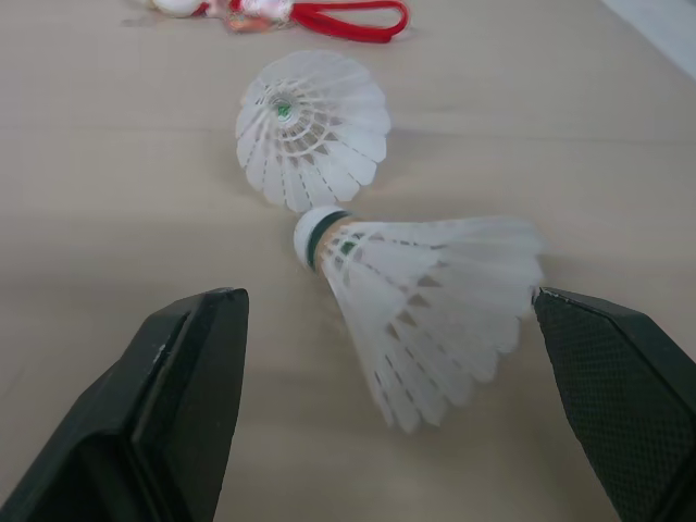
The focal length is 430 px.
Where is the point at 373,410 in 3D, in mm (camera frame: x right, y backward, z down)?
(6, -107, 37)

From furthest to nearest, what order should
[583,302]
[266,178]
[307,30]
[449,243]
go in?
[307,30] → [266,178] → [449,243] → [583,302]

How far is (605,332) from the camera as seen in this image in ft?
0.24

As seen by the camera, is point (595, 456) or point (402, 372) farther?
point (402, 372)

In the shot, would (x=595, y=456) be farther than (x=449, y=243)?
No

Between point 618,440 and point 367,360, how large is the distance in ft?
0.18

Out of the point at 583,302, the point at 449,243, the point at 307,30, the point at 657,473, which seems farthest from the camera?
the point at 307,30

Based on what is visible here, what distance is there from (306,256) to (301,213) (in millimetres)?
35

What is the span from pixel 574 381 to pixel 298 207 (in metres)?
0.12

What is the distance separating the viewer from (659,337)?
0.07 meters

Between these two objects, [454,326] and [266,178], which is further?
[266,178]

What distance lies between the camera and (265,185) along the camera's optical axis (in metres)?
0.18

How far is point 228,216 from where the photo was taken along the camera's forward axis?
0.16 m

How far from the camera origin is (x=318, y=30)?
295 millimetres

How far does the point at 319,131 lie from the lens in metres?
0.19

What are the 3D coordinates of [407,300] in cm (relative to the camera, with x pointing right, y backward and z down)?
(1.5, -11.4, 1.0)

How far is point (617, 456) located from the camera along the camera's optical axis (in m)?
0.07

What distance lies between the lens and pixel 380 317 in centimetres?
11.2

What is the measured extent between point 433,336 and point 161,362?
6.8 centimetres

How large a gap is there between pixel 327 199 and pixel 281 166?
0.03 m

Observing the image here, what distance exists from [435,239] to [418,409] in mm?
47

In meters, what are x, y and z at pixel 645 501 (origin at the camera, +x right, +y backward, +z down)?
(0.045, -0.064, 0.036)

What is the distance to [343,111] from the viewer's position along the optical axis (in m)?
0.19
